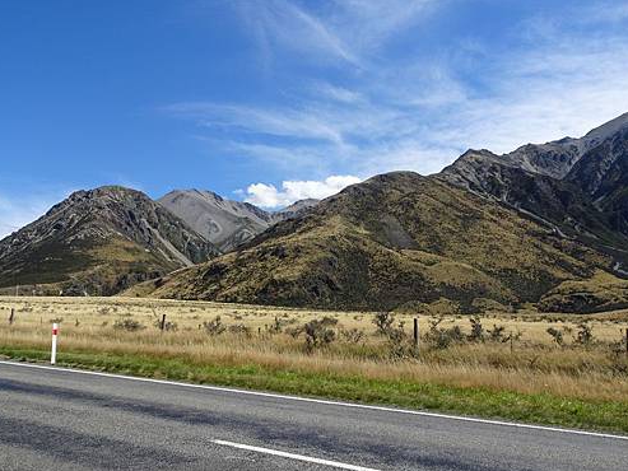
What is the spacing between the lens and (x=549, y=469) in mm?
6691

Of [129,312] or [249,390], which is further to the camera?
[129,312]

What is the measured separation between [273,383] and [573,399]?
6.45 metres

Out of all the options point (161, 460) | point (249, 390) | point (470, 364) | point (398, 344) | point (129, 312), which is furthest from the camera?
point (129, 312)

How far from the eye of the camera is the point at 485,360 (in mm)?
16781

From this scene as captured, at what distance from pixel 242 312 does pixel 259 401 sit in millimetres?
60857

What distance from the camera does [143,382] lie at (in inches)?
534

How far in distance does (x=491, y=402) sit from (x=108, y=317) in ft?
146

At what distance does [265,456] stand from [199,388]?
6.21m

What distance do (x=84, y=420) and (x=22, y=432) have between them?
99 centimetres

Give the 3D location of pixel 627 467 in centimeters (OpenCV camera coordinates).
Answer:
(369, 274, 688)

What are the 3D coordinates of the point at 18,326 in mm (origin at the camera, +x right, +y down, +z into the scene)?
(-13605, 4212, 26883)

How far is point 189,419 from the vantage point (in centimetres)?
909

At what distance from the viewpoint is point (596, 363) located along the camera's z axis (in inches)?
609

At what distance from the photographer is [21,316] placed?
144 ft

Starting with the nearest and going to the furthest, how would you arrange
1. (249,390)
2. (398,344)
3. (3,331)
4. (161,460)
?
(161,460) → (249,390) → (398,344) → (3,331)

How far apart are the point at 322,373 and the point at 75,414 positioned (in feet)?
23.2

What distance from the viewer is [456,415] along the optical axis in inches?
410

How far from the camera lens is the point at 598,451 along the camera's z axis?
776 centimetres

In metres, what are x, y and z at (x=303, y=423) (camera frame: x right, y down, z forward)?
(-0.16, 2.90, 8.98)

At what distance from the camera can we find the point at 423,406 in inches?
441

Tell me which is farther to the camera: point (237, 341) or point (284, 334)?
point (284, 334)

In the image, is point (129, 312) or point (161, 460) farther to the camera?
point (129, 312)
